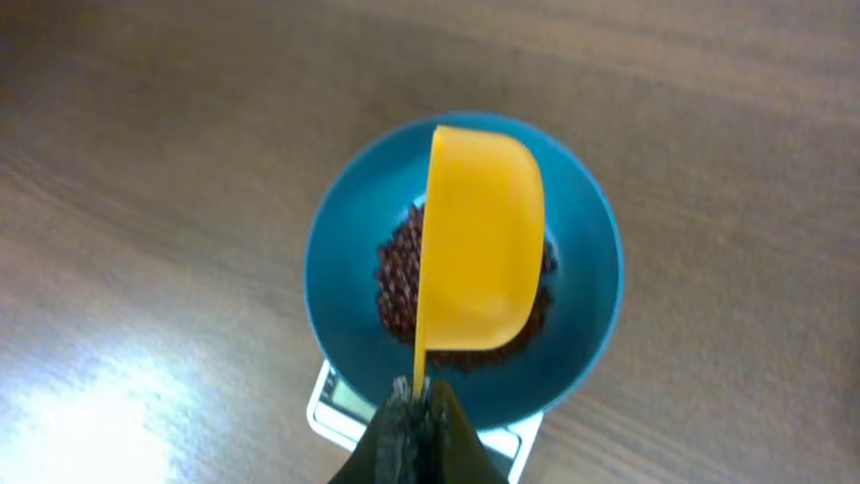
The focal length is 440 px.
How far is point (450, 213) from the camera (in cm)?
9.7
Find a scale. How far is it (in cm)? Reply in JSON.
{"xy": [341, 412], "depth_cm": 31.3}
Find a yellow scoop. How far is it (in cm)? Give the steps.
Pixel: (481, 235)
Opposite edges: (475, 348), (489, 134)
Apparent size = √((489 - 475)² + (348 - 134)²) = 214 px
True size ≈ 5.1 cm
Depth = focal length · true size / apparent size = 440 · 5.1 / 214 = 10.5 cm
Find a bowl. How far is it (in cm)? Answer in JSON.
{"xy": [515, 389], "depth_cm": 24.1}
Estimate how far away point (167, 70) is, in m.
0.433
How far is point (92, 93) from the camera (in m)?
0.448
